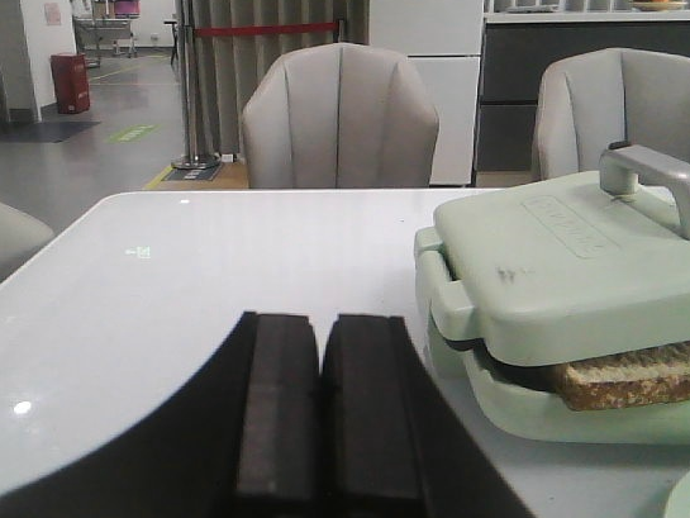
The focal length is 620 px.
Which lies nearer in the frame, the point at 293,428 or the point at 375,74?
the point at 293,428

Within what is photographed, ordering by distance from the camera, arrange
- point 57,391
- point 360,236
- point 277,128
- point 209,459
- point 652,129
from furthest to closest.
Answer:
1. point 277,128
2. point 652,129
3. point 360,236
4. point 57,391
5. point 209,459

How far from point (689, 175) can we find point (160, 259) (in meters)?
0.525

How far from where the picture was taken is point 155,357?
0.507 m

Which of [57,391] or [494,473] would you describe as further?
[57,391]

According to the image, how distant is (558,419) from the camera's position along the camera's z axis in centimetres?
36.3

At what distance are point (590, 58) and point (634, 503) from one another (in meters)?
1.201

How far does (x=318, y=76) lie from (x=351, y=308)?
1.116 meters

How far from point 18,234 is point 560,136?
3.374 feet

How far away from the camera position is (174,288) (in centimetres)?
62.7

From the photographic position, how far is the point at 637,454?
15.80 inches

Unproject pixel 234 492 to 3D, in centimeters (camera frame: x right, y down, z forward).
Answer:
(-1.3, 2.7, 7.5)

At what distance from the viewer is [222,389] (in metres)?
0.089

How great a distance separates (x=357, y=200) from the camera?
2.935 ft

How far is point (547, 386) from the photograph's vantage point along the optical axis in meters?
0.363

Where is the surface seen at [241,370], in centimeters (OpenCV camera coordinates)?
(-1.6, 1.7, 9.5)

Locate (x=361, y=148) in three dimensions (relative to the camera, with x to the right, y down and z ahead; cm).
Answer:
(4.3, -28.9, 161.7)

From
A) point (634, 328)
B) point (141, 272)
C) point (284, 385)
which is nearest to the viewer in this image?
point (284, 385)

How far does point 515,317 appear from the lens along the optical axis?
13.87 inches

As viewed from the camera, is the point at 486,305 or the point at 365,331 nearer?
the point at 365,331

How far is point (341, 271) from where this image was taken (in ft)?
2.181

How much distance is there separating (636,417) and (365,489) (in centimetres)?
33.7

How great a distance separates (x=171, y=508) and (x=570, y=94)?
4.617ft
